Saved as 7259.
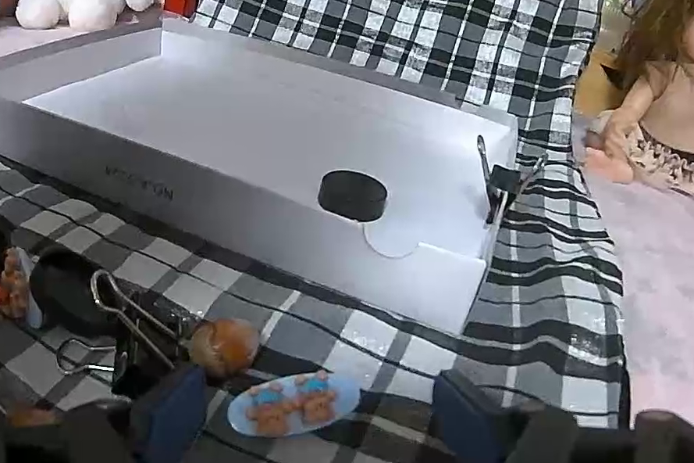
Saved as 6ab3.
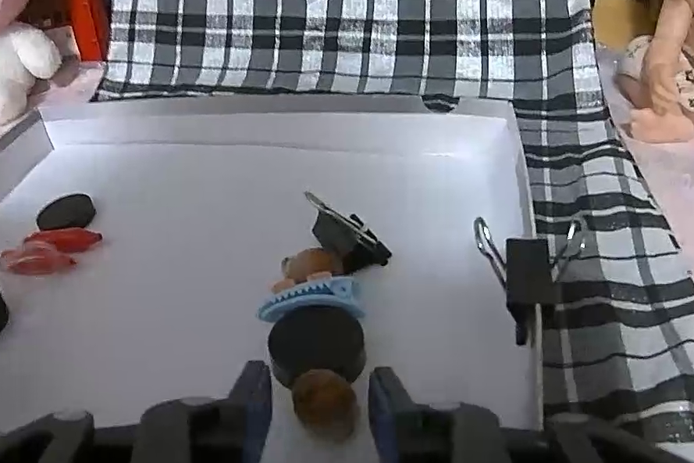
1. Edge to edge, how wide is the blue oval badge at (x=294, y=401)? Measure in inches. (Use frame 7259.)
0.7
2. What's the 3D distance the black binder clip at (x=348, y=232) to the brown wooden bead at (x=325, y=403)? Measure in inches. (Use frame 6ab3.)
3.3
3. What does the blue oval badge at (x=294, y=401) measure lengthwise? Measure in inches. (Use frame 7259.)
1.6
